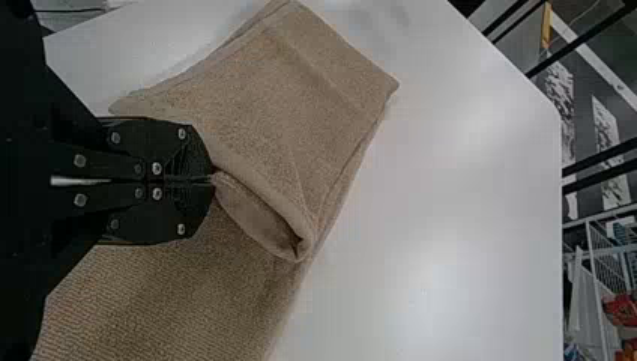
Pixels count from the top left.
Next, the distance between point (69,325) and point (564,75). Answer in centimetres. 449.3 centimeters
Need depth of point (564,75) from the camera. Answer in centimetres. 351.6 centimeters
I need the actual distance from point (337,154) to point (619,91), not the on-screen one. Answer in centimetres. 573.1 centimeters
